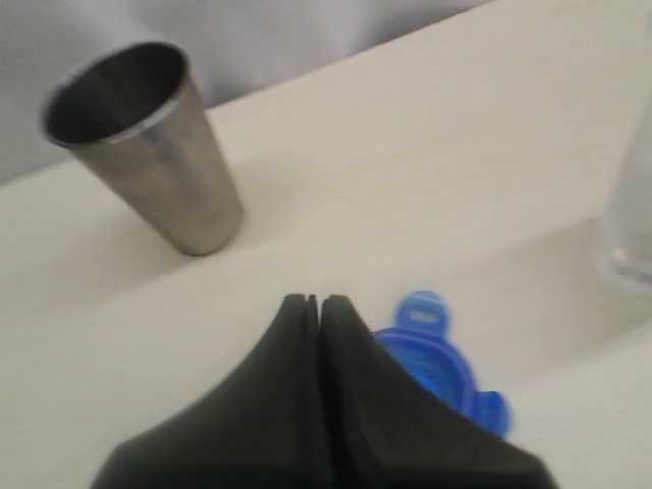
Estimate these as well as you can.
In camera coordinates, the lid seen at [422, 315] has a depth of 0.314m.
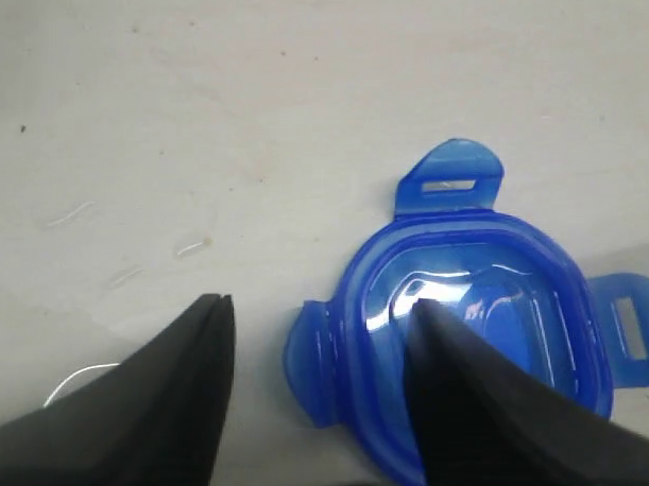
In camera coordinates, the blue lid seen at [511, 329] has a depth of 0.165m.
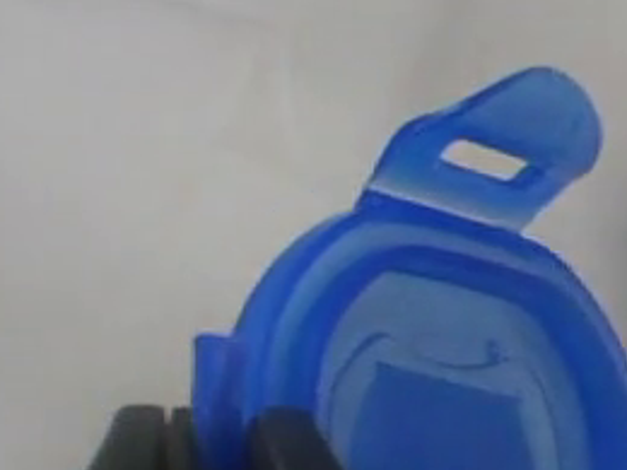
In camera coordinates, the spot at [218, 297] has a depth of 0.412m.
